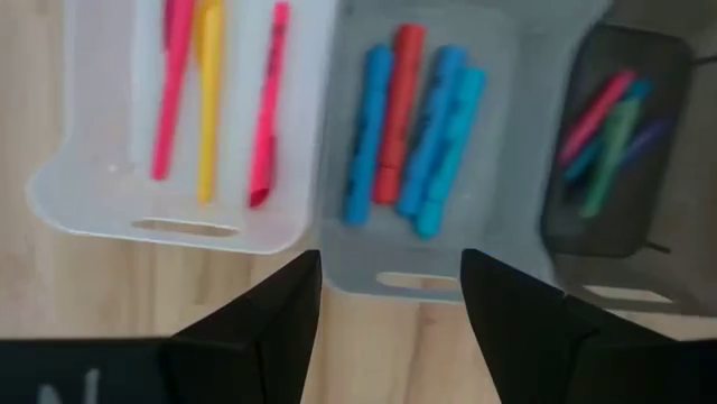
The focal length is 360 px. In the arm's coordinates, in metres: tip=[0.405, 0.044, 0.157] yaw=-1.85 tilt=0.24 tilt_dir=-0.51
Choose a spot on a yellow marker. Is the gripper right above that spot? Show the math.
Yellow marker: at (210, 18)
Where the gripper would land: (365, 209)
Gap right in the picture ≈ -0.099 m
Gap up in the picture ≈ 0.124 m
Picture right, in the arm's axes = (cos(yaw), sin(yaw)) = (cos(-1.85), sin(-1.85)) = (-0.276, -0.961)
Picture up, in the arm's axes = (-sin(yaw), cos(yaw)) = (0.961, -0.276)
Move = gap right * picture right + gap up * picture up = -0.099 * (-0.276, -0.961) + 0.124 * (0.961, -0.276) = (0.146, 0.061) m
Target = tip + move = (0.405, 0.044) + (0.146, 0.061) = (0.551, 0.105) m
Length of the move = sqrt(0.146^2 + 0.061^2) = 0.158 m
Lined up (within 0.02 m)? 0.158 >= 0.02, so no
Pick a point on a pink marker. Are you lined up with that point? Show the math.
Pink marker: at (586, 128)
Where the gripper would land: (365, 209)
Gap right in the picture ≈ 0.163 m
Gap up in the picture ≈ 0.057 m
Picture right, in the arm's axes = (cos(yaw), sin(yaw)) = (cos(-1.85), sin(-1.85)) = (-0.276, -0.961)
Picture up, in the arm's axes = (-sin(yaw), cos(yaw)) = (0.961, -0.276)
Move = gap right * picture right + gap up * picture up = 0.163 * (-0.276, -0.961) + 0.057 * (0.961, -0.276) = (0.010, -0.172) m
Target = tip + move = (0.405, 0.044) + (0.010, -0.172) = (0.415, -0.128) m
Length of the move = sqrt(0.010^2 + (-0.172)^2) = 0.172 m
Lined up (within 0.02 m)? 0.172 >= 0.02, so no
